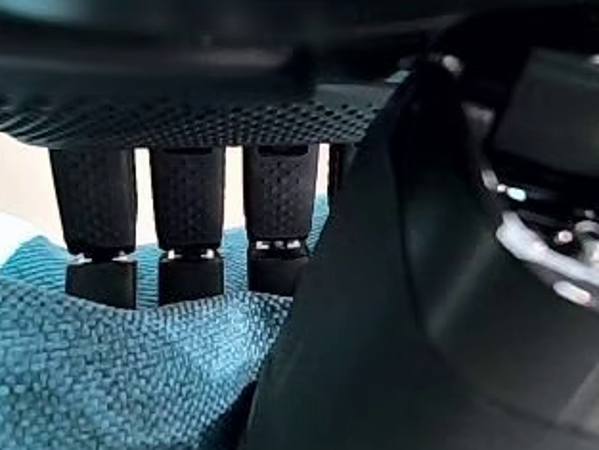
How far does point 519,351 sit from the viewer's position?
0.062 metres

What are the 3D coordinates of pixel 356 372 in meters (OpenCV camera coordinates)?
(0.007, 0.018, 0.072)

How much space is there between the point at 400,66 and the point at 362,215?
0.058 feet

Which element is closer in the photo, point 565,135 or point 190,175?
point 565,135

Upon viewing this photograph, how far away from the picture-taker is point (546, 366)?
0.204 feet

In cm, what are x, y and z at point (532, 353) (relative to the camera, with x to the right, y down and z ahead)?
(2.3, 1.3, 6.2)

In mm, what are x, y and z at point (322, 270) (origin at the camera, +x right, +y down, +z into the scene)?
(3, 6, 78)

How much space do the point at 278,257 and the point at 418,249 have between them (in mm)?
77

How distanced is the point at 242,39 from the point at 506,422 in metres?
0.050

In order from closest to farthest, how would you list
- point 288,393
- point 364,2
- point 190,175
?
point 364,2, point 288,393, point 190,175

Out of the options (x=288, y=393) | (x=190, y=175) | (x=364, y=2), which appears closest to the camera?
(x=364, y=2)

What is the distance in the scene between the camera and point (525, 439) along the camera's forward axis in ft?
0.218

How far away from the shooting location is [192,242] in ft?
0.434

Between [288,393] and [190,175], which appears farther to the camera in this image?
[190,175]

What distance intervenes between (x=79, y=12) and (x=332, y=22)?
2.6 cm

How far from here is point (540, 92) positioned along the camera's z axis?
0.063 meters

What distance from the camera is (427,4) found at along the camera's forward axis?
5.9cm

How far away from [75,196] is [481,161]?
7.8cm

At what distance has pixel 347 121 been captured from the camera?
87mm

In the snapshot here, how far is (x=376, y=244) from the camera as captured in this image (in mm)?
68

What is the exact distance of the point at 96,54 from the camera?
0.204 feet

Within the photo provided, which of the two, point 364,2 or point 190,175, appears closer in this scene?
point 364,2
